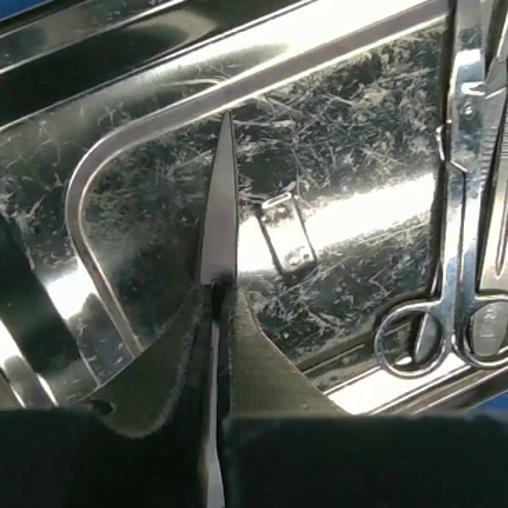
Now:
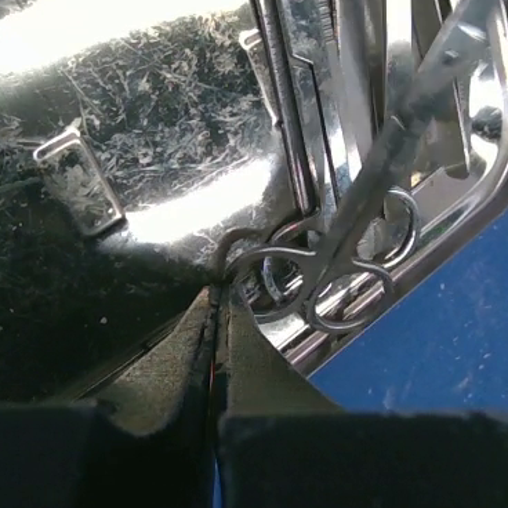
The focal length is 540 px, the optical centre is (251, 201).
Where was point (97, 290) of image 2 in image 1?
[286, 314]
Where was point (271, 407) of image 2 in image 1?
on the gripper
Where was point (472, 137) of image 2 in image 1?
out of view
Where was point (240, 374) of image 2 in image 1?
on the gripper
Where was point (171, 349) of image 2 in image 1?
on the gripper
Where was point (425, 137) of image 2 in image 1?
out of view
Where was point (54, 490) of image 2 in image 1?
on the gripper
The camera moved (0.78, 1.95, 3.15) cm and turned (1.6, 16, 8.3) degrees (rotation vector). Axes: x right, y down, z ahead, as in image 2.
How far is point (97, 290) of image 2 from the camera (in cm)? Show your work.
Match in image 1: (286, 314)
Lens distortion: small
Corrected for the turn = (286, 314) rotated by (-1.6, -16, -8.3) degrees = (151, 337)
Disparity in x = 151 - 97 = 54 px
Pixels from centre = 151 - 251 = -100 px
Depth = (focal length * move right - pixels from centre * move ahead) / disparity = (540 * 0.78 - (-100) * 3.15) / 54 = (421.2 - (-315)) / 54 = 736.2 / 54 = 13.6 cm
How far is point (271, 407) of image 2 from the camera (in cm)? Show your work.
Match in image 1: it moves with the camera, so can't triangulate
Estimated depth ~ 7.1 cm
